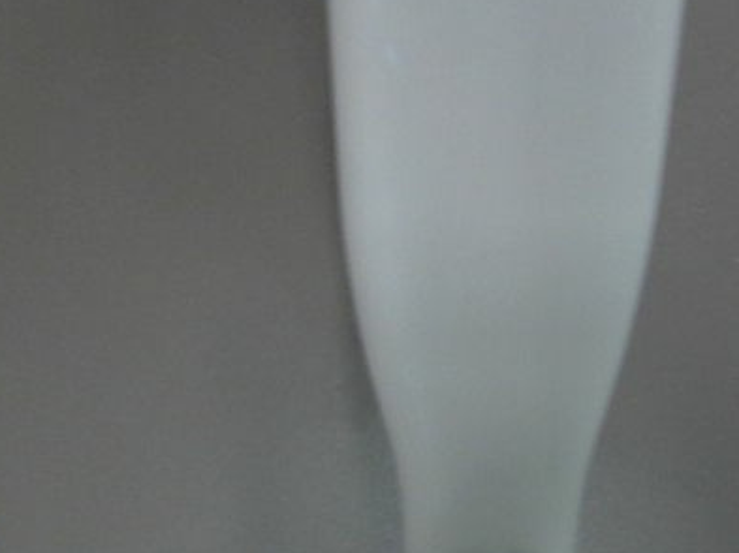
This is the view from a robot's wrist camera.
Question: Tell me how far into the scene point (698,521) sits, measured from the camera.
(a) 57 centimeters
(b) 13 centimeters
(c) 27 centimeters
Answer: c

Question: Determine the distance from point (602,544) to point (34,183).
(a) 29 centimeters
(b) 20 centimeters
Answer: b

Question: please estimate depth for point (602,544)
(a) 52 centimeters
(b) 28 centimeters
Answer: b

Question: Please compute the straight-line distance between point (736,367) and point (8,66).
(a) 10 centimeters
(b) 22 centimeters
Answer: b

